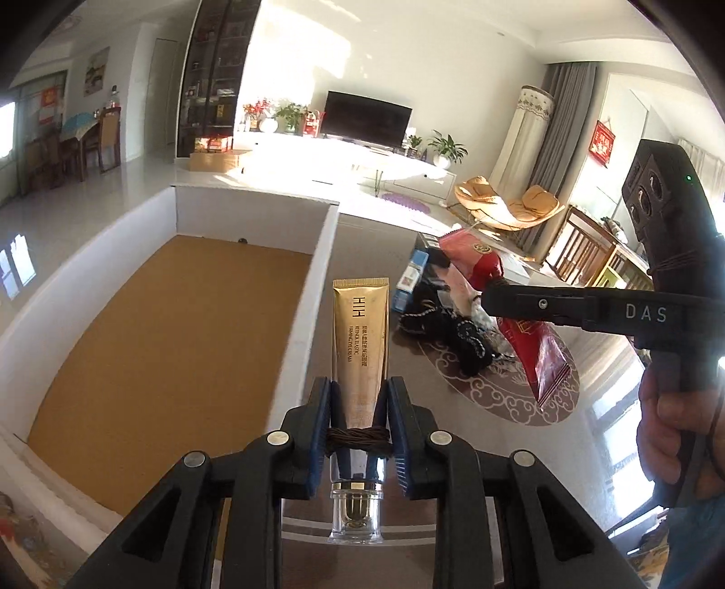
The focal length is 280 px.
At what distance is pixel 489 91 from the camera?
2.052 metres

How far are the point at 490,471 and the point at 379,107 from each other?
3149 millimetres

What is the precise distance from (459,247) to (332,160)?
2764mm

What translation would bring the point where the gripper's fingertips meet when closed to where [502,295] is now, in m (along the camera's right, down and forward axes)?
(0.097, -0.047, 0.035)

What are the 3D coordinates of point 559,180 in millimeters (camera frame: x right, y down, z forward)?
(1978, -1296, 1939)

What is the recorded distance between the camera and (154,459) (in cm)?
18.3

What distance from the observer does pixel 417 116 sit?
2.384 m

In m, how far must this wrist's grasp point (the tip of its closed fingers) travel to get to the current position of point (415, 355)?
0.233

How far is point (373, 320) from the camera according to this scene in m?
0.118

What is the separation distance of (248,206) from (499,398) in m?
0.490

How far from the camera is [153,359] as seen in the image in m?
0.261

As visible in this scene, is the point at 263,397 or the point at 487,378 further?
the point at 487,378

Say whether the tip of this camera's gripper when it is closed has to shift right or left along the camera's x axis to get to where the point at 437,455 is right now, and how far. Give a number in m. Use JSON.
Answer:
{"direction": "right", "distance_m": 0.023}

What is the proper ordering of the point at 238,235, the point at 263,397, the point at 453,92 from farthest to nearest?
the point at 453,92 → the point at 238,235 → the point at 263,397

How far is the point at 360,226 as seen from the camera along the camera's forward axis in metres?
0.620

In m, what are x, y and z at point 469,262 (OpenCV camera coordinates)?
(0.080, -0.036, 0.182)

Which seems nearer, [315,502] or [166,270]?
[315,502]

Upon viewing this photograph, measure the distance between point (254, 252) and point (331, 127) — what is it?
2739 millimetres

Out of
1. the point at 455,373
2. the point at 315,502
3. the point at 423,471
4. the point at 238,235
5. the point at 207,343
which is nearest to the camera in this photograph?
the point at 423,471

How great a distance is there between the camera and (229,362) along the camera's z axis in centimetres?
29.0

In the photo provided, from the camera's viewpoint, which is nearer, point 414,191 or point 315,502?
point 315,502

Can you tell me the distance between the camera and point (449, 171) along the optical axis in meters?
2.637

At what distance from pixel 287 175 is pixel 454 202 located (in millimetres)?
1731

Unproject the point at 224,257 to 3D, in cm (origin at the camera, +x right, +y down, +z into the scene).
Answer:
(-22.6, -9.7, 43.6)

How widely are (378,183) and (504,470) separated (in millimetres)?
2912

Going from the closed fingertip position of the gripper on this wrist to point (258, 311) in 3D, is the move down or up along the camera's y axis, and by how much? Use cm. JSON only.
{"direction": "up", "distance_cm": 3.8}

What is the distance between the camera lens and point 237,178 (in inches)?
91.51
